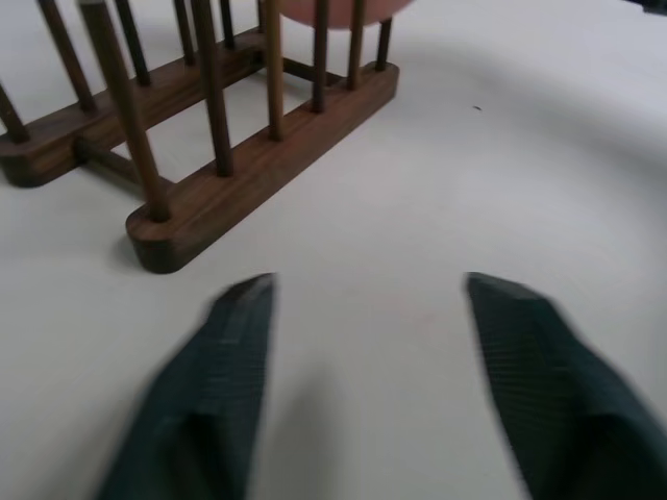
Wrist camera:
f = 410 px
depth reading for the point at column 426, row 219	7.8 inches.
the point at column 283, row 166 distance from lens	7.9 inches.
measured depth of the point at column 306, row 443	4.7 inches.
